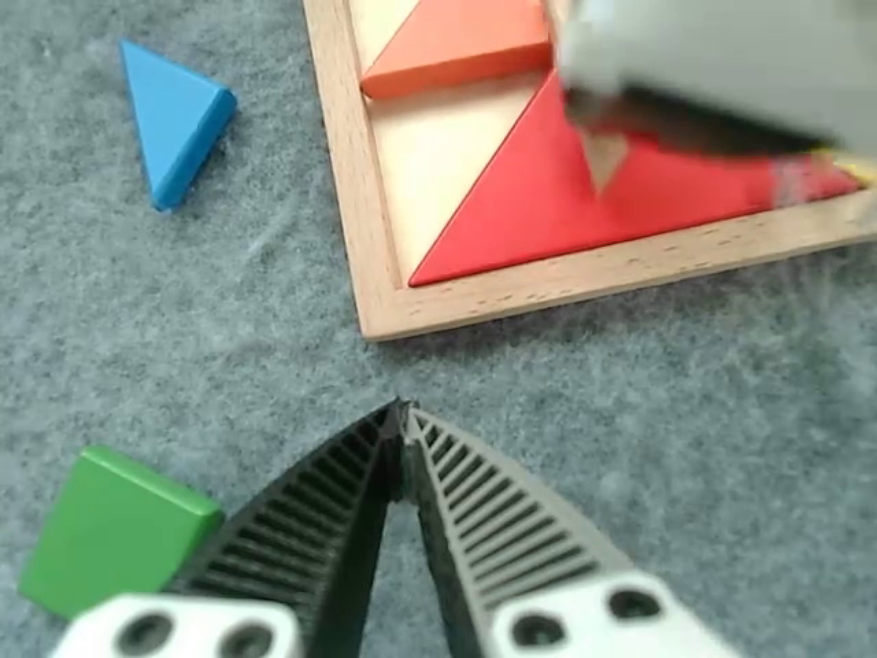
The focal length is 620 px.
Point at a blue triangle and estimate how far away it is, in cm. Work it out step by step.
Position in the image: (176, 115)
Endpoints: (136, 127), (236, 106)
Apparent size = sqrt((236 - 136)^2 + (127 - 106)^2) = 102 px
Physical size: about 2.4 cm
Depth = focal length * physical size / apparent size = 620 * 2.4 / 102 = 14.6 cm
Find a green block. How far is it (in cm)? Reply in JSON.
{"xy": [111, 527], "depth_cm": 13.3}
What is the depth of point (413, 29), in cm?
14.6
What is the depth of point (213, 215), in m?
0.154
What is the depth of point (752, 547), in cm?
12.4
